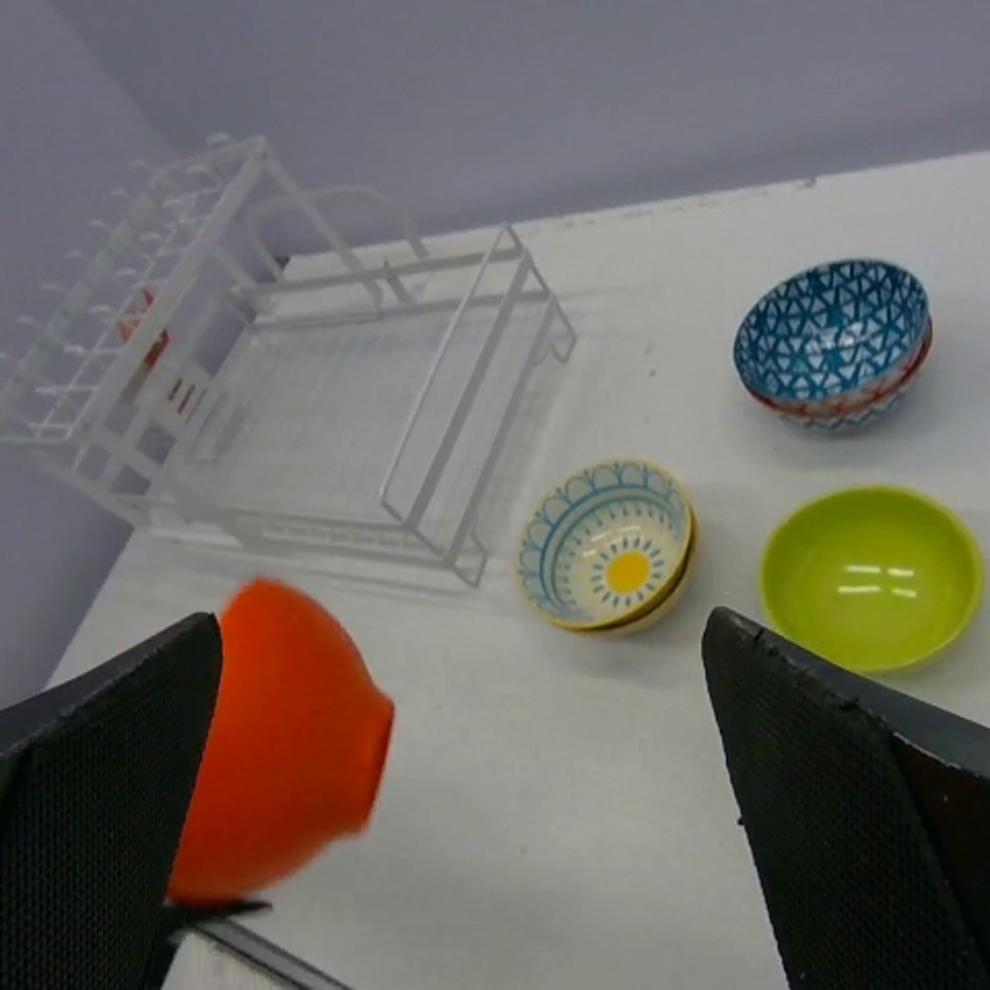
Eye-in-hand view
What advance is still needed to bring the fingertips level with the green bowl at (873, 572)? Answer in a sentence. Counting only the direction the gripper points, the green bowl is ahead of the jaw tips by 19 cm.
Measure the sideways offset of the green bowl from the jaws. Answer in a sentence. The sideways correction needed to align the end effector with the green bowl is 23 cm right.
